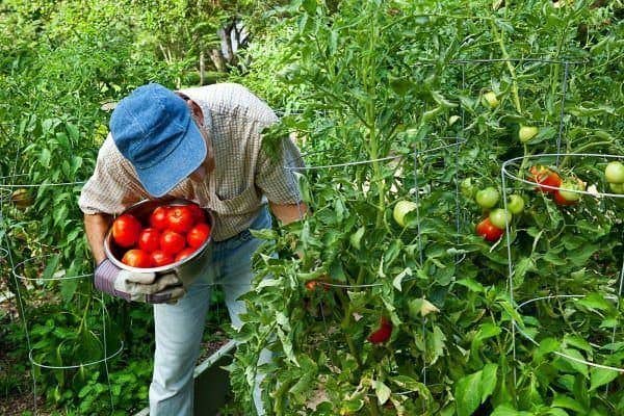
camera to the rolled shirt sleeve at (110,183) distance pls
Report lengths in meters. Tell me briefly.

Depth: 2.62 m.

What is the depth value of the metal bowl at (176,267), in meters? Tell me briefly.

Somewhere near 2.46 m.

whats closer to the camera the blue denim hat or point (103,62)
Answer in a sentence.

The blue denim hat sits closer.

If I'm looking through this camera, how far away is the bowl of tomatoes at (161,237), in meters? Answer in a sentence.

The depth is 2.57 m.

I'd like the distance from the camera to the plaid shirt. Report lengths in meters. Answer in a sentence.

It's 2.61 m away.

